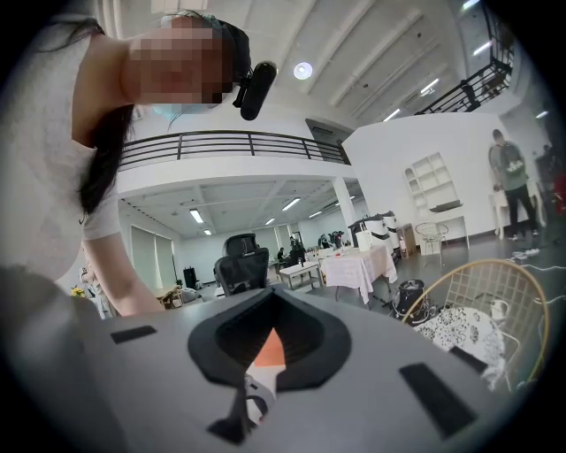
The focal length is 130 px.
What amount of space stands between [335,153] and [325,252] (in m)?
2.981

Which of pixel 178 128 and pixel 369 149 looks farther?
pixel 369 149

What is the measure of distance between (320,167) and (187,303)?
5443 mm

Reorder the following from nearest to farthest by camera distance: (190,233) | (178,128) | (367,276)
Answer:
(367,276), (178,128), (190,233)

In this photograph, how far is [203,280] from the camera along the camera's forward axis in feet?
14.615

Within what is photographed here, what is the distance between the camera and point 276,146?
2868 millimetres

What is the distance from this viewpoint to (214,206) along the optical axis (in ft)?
12.042

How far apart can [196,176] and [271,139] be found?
195.7cm

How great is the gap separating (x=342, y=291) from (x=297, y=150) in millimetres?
3246

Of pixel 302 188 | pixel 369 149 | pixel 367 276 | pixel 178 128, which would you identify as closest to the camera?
pixel 367 276

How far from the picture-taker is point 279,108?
3.206 meters

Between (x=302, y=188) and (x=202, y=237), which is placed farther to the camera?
(x=202, y=237)

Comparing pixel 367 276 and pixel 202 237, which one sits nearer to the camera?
pixel 367 276

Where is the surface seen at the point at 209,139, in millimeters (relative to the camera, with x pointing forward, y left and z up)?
(2380, 1489, 1869)

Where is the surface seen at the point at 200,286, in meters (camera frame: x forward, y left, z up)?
(4.402, 2.967, -2.268)

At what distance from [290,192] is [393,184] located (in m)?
2.712

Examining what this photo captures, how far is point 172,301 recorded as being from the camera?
9.199 ft

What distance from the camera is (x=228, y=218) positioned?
456.8cm

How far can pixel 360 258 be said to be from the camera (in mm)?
1181

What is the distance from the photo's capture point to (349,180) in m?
3.316

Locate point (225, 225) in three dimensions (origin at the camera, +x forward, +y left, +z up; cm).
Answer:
(454.3, 189.7, 4.5)

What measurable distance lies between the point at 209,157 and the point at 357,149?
11.958ft

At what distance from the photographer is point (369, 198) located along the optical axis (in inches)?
118.28
